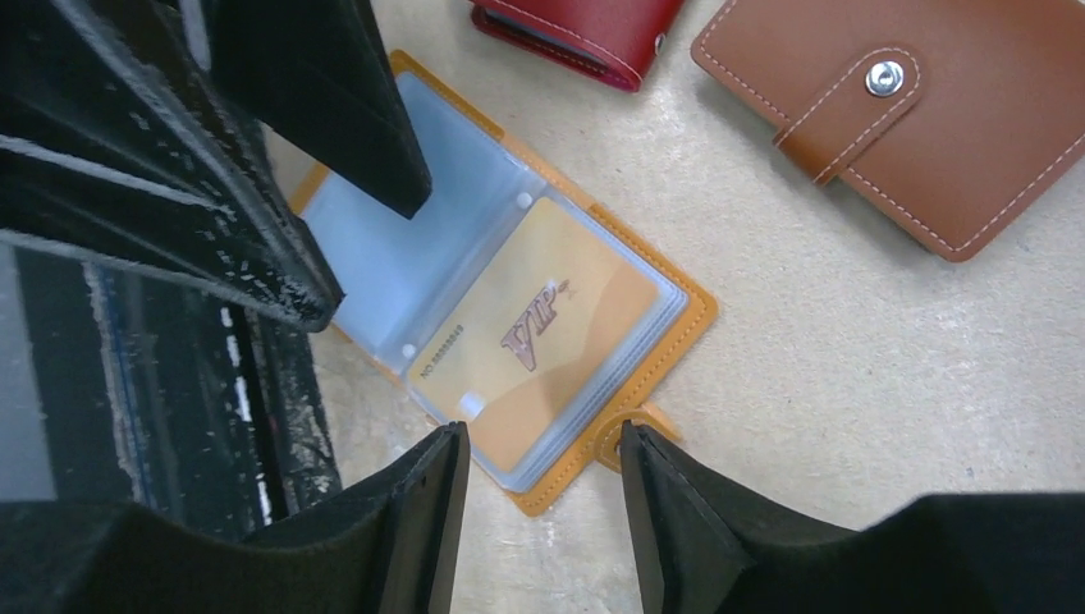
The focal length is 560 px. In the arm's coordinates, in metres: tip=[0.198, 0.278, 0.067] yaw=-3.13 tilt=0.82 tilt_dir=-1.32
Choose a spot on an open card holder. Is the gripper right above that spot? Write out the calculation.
Open card holder: at (667, 349)
Where the gripper would land: (579, 424)
Error right in the image: about 0.031 m
Error up in the image: about 0.026 m
Image right, in the arm's axes = (cos(yaw), sin(yaw)) = (cos(-3.13), sin(-3.13)) = (-1.000, -0.012)
Image up, in the arm's axes = (-sin(yaw), cos(yaw)) = (0.012, -1.000)
Move = error right * image right + error up * image up = 0.031 * (-1.000, -0.012) + 0.026 * (0.012, -1.000) = (-0.031, -0.026) m
Target = tip + move = (0.198, 0.278) + (-0.031, -0.026) = (0.167, 0.252) m
Distance to move = sqrt((-0.031)^2 + (-0.026)^2) = 0.040 m
Lined up (within 0.02 m)? 0.040 >= 0.02, so no
